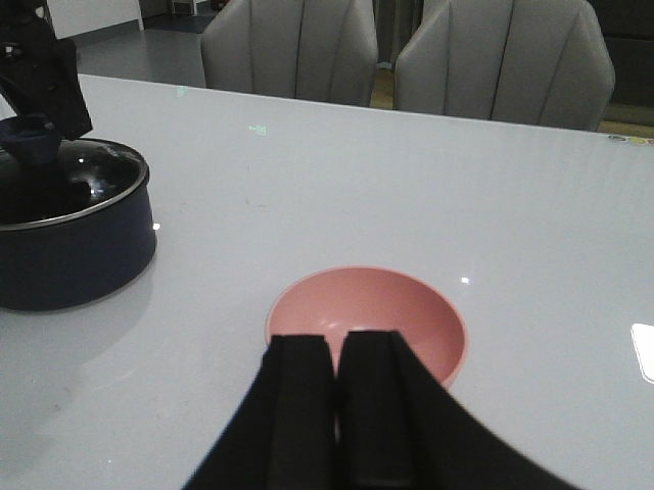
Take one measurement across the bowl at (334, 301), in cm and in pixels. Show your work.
Actual size ≈ 13.2 cm
Edge pixels: (276, 302), (466, 336)
Apparent size = √((466 - 276)² + (336 - 302)²) = 193 px
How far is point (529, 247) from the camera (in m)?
0.528
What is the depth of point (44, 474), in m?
0.306
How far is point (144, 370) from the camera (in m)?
0.378
